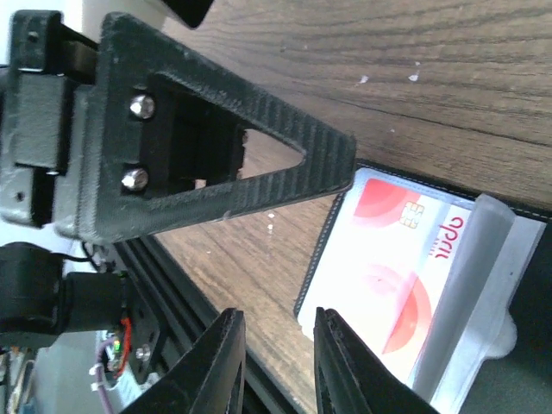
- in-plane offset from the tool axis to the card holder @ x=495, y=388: Right by 84 mm; down by 48 mm
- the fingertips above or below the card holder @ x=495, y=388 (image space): Above
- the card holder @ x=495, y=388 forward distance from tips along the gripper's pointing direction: 17 mm
